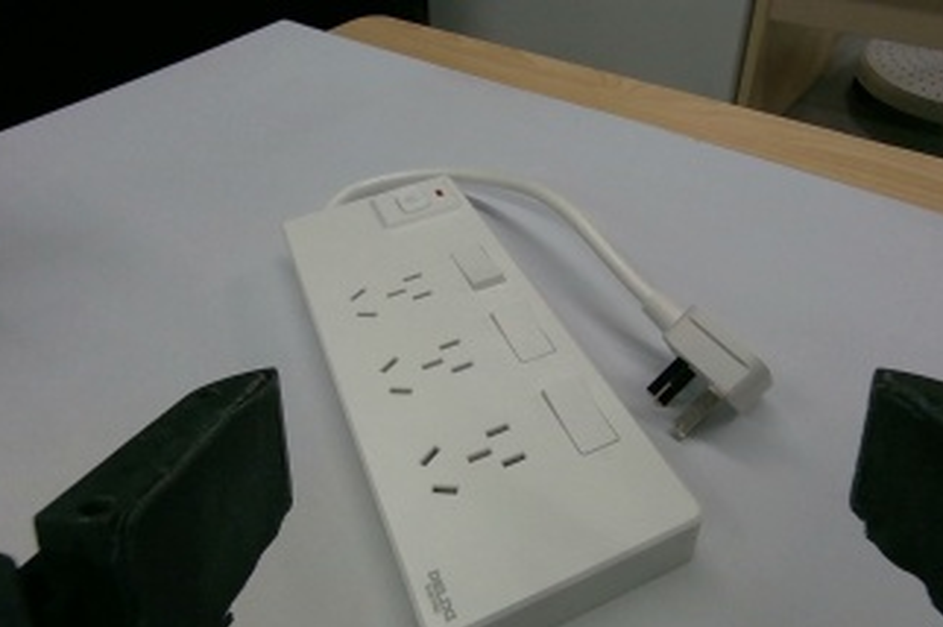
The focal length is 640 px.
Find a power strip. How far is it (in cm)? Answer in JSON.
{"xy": [540, 508], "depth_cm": 18.6}
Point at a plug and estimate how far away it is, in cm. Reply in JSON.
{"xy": [716, 361], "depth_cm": 21.3}
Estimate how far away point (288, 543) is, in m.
0.209
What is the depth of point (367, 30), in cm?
59.1
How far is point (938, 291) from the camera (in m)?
0.276
